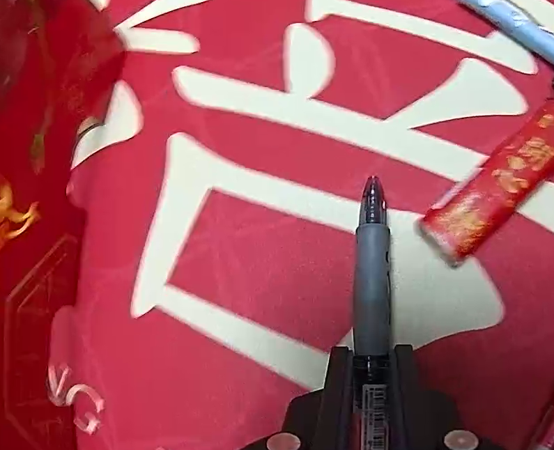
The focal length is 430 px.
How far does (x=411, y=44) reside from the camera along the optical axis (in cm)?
14.7

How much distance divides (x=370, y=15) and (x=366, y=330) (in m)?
0.12

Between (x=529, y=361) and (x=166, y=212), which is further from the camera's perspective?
(x=166, y=212)

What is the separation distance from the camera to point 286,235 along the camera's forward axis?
0.14 metres

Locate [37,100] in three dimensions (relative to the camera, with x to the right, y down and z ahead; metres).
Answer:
(-0.086, -0.043, 0.130)

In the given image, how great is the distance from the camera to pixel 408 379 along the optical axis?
9.5cm

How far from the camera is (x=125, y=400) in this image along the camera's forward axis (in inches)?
5.53

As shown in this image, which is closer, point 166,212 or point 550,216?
point 550,216

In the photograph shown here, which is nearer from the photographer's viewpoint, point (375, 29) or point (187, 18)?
point (375, 29)

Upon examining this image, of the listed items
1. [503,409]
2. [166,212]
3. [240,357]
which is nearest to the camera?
[503,409]

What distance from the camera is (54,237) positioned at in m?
0.14

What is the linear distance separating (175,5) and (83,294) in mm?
137

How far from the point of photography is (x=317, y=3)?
0.16m

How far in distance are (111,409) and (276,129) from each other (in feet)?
0.39

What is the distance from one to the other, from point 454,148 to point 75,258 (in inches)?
5.69

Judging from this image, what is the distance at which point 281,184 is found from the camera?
144mm

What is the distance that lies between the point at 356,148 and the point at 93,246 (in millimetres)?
107

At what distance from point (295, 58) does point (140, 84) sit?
70 mm

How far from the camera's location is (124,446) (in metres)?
0.14

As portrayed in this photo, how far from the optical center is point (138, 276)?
5.94 inches

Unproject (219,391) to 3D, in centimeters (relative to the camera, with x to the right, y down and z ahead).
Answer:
(-2.0, 5.3, 13.2)

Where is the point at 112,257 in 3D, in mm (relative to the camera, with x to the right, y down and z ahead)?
(-64, 11, 156)

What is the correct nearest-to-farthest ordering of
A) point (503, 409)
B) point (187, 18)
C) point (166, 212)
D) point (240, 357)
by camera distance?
point (503, 409) < point (240, 357) < point (166, 212) < point (187, 18)
